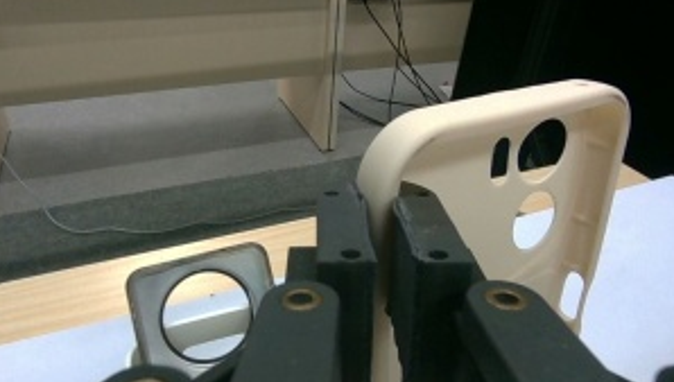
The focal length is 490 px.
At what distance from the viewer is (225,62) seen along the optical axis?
1.651 meters

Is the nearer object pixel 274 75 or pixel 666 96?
pixel 666 96

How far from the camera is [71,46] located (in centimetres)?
143.4

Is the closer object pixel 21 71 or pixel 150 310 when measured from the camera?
pixel 150 310

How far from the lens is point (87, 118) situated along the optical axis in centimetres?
213.3

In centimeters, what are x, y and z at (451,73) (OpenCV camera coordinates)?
(47.2, -48.7, 203.0)

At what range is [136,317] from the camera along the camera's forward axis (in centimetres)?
25.9

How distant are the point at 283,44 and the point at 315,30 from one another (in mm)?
120

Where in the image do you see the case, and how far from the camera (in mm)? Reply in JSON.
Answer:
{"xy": [532, 222], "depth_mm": 541}

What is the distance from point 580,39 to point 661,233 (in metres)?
1.014

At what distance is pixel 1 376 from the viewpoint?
1.144ft

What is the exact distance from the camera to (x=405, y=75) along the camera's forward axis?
225.5 cm

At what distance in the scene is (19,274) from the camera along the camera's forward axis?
135.5 cm

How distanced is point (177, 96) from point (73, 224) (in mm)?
1010

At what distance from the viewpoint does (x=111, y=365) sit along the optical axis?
0.356 meters

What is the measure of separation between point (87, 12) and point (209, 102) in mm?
941

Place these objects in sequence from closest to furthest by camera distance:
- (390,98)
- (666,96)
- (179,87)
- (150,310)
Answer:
(150,310)
(666,96)
(179,87)
(390,98)

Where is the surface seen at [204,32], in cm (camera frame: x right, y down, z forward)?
(-42.5, -50.9, 156.8)
